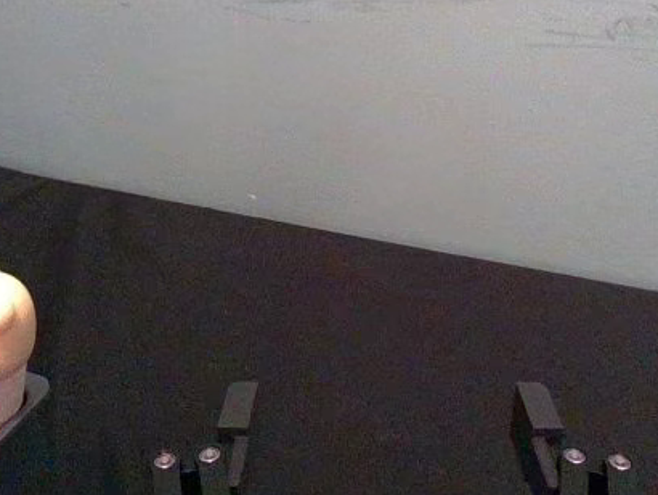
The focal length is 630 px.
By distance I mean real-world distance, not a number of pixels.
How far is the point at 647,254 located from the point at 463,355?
0.453ft

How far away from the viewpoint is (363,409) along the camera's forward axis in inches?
12.37

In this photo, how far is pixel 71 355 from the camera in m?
0.34

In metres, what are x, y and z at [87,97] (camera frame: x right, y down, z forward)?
(-0.176, -0.110, 0.463)

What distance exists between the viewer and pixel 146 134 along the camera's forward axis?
18.17 inches

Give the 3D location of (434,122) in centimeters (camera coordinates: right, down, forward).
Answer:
(6.4, -7.6, 37.9)

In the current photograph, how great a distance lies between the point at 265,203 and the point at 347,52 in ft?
0.43

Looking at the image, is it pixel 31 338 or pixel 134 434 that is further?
pixel 134 434

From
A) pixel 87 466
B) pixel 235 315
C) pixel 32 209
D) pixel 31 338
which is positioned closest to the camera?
pixel 31 338

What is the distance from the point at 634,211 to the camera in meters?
0.36

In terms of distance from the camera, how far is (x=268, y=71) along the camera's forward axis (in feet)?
1.31

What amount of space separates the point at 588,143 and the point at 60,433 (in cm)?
31.4

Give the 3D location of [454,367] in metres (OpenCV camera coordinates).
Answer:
(0.066, 0.062, 0.331)

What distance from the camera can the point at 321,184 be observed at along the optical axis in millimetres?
430

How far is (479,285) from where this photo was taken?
0.38 m

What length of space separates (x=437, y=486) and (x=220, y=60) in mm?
285

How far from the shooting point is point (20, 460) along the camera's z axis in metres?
0.14

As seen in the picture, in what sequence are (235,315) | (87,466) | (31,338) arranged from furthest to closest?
(235,315) → (87,466) → (31,338)

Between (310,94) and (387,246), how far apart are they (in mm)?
110

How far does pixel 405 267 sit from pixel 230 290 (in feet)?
0.35

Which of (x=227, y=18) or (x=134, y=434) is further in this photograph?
(x=227, y=18)

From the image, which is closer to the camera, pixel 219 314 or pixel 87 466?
pixel 87 466

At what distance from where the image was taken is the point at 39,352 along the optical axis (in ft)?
1.14
